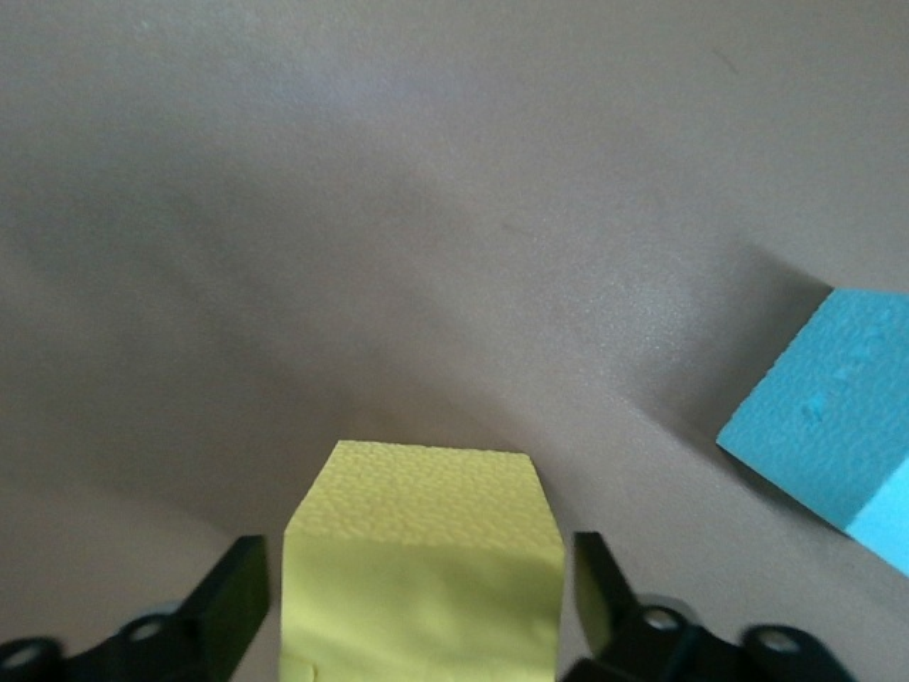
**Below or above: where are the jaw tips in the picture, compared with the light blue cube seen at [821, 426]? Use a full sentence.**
The jaw tips appear below the light blue cube seen at [821, 426] in the picture.

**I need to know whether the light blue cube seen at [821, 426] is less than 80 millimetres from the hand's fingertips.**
no

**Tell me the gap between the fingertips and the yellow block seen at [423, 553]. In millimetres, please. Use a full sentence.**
Distance from the claw tips to the yellow block seen at [423, 553] is estimated at 53 millimetres.

